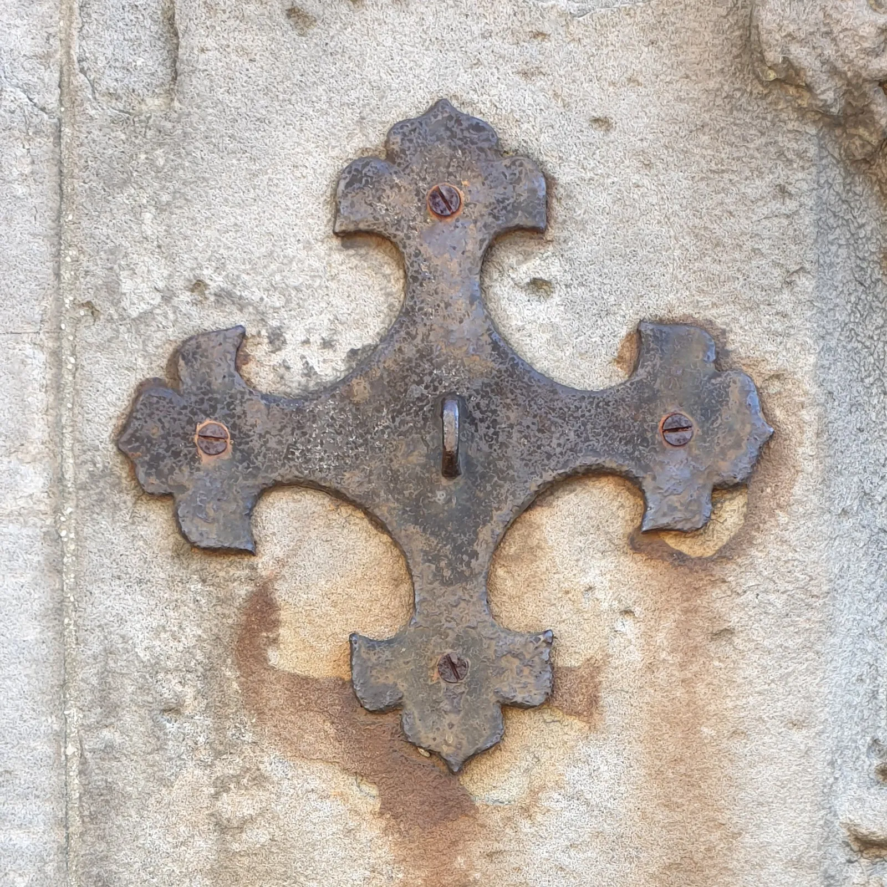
Input: The iron cross plate: how wide, in cm? Don't use digits.
Output: Twenty centimetres
